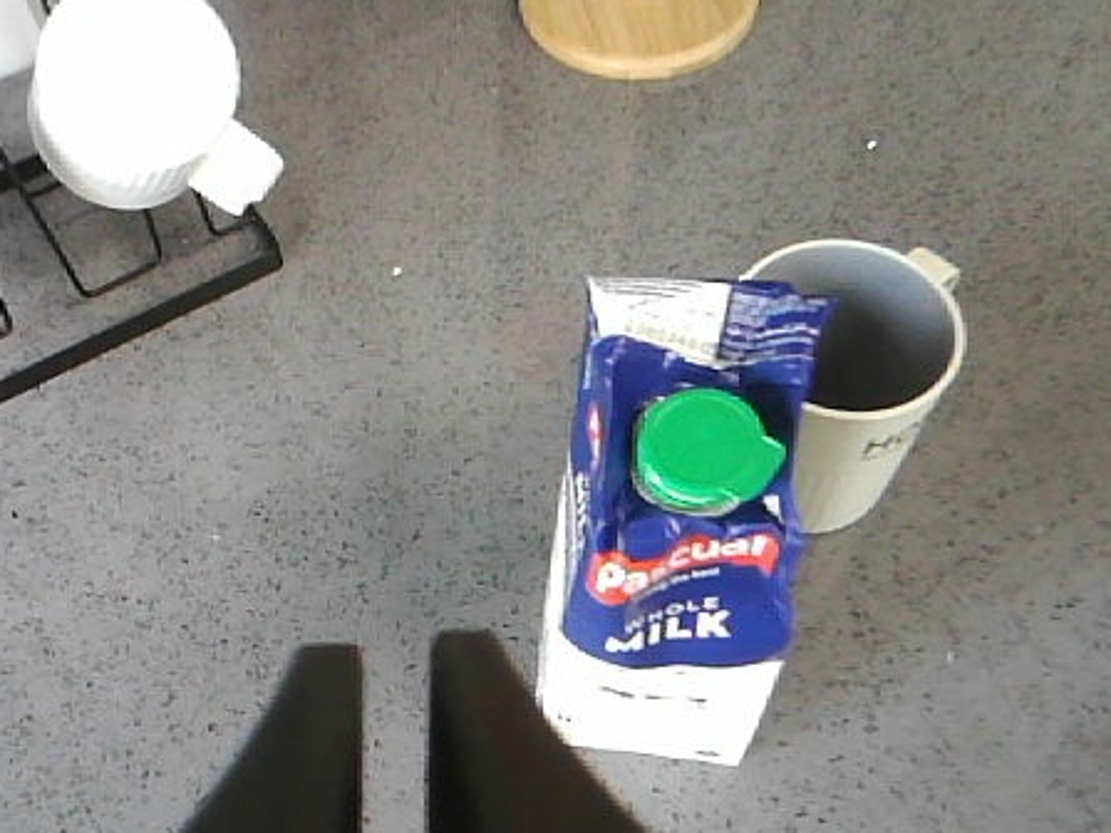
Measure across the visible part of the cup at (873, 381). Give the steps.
Physical size ≈ 9.3 cm
Endpoints: (841, 238), (894, 473)
Size in the image = √((894 − 841)² + (473 − 238)²) = 241 px
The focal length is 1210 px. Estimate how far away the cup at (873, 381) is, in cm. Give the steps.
Depth = focal length × physical size ÷ size in the image = 1210 × 9.3 ÷ 241 = 46.7 cm
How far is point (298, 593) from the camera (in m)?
0.515
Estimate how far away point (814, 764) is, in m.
0.460
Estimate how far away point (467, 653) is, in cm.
10.7
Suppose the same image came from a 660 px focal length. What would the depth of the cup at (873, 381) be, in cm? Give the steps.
Depth = focal length × physical size ÷ size in the image = 660 × 9.3 ÷ 241 = 25.5 cm
